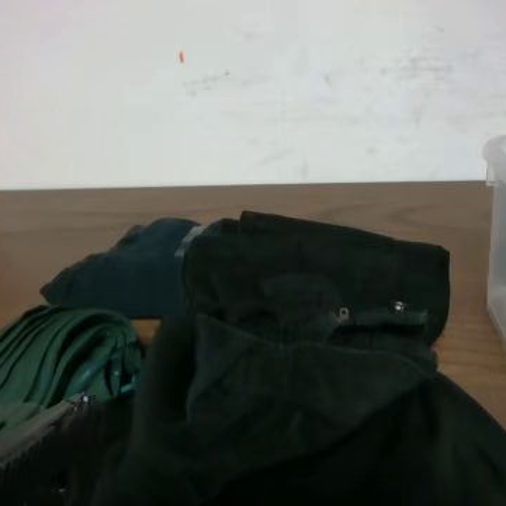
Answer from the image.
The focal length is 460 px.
### Can you confirm the black garment @ <122, 280> lies to the right of the end effector? Write 1 for yes and 0 for no.
0

### By how much should the gripper move forward to bring its tips level with the black garment @ <122, 280> (millimetres)?
272 millimetres.

